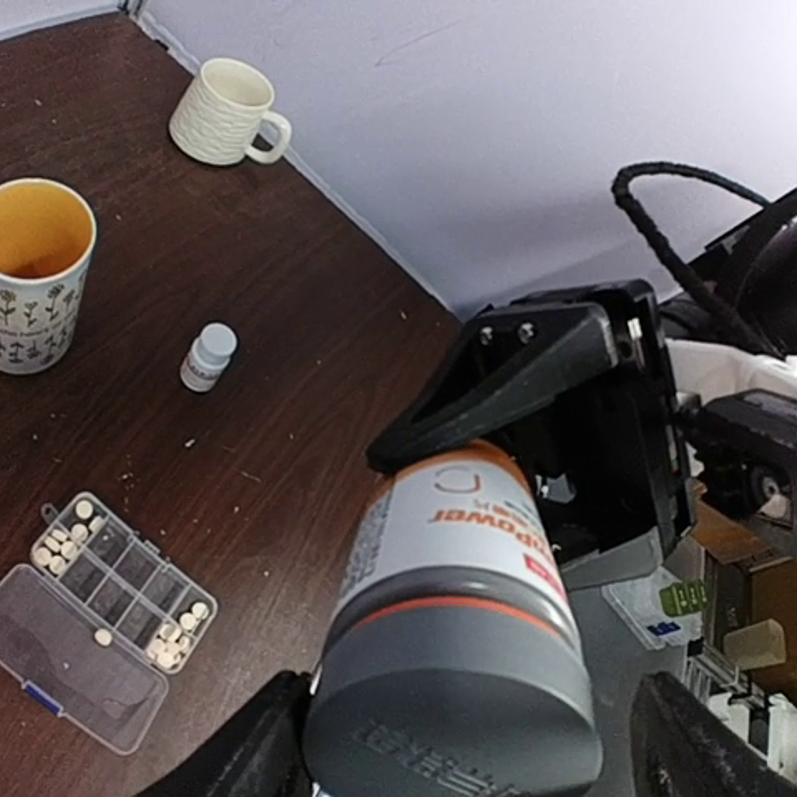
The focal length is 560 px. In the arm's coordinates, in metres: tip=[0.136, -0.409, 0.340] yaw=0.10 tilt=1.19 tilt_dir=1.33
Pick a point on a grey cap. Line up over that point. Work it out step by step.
Grey cap: pixel (455, 699)
Going straight down, the gripper lands at: (476, 704)
Gap right in the picture ≈ -0.016 m
Gap up in the picture ≈ -0.002 m
Picture right, in the arm's axes = (cos(yaw), sin(yaw)) = (cos(0.10), sin(0.10)) = (0.995, 0.100)
Picture up, in the arm's axes = (-sin(yaw), cos(yaw)) = (-0.100, 0.995)
Move = gap right · picture right + gap up · picture up = -0.016 · (0.995, 0.100) + (-0.002) · (-0.100, 0.995) = (-0.016, -0.004) m
Target = tip + move = (0.136, -0.409) + (-0.016, -0.004) = (0.120, -0.413) m
Distance to move = √((-0.016)² + (-0.004)²) = 0.016 m
Lined up before moving (within 0.02 m)? 0.016 < 0.02, so yes
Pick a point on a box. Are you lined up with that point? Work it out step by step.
Box: pixel (92, 623)
Going straight down, the gripper lands at: (476, 704)
Gap right in the picture ≈ -0.059 m
Gap up in the picture ≈ 0.049 m
Picture right, in the arm's axes = (cos(yaw), sin(yaw)) = (cos(0.10), sin(0.10)) = (0.995, 0.100)
Picture up, in the arm's axes = (-sin(yaw), cos(yaw)) = (-0.100, 0.995)
Move = gap right · picture right + gap up · picture up = -0.059 · (0.995, 0.100) + 0.049 · (-0.100, 0.995) = (-0.064, 0.043) m
Target = tip + move = (0.136, -0.409) + (-0.064, 0.043) = (0.072, -0.366) m
Distance to move = √((-0.064)² + 0.043²) = 0.077 m
Lined up (within 0.02 m)? 0.077 ≥ 0.02, so no
